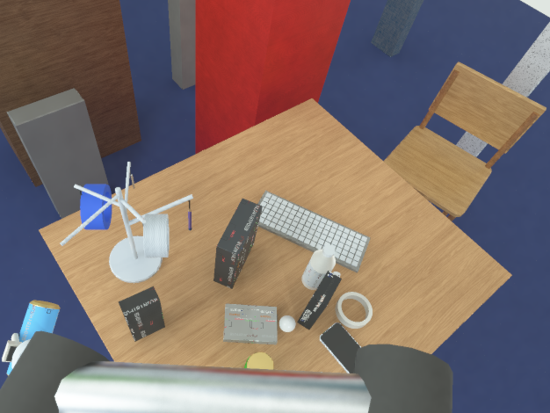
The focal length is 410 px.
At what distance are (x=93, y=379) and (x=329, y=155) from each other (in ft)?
3.824

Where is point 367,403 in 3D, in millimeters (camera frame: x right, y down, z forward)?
(93, 198, 418)

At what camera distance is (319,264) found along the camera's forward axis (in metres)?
1.066

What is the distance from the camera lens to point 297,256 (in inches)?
48.28

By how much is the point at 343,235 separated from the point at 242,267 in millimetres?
333

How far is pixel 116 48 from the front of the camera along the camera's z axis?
1950 millimetres

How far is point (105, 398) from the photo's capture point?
434 millimetres

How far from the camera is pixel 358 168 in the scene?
1.465m

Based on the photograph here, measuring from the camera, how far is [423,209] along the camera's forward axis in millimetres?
1405

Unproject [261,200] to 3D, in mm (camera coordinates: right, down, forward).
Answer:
(-43, -17, 1302)

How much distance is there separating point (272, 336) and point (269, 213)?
380mm

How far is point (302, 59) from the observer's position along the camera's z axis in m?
1.589

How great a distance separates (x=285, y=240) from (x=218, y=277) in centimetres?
25.0

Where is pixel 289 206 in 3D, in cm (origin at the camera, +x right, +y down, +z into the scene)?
(4.5, -0.1, 130.4)

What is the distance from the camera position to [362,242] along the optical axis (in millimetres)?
1271

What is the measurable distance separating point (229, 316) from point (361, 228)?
51.3 centimetres

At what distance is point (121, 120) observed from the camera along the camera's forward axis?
2.291 m
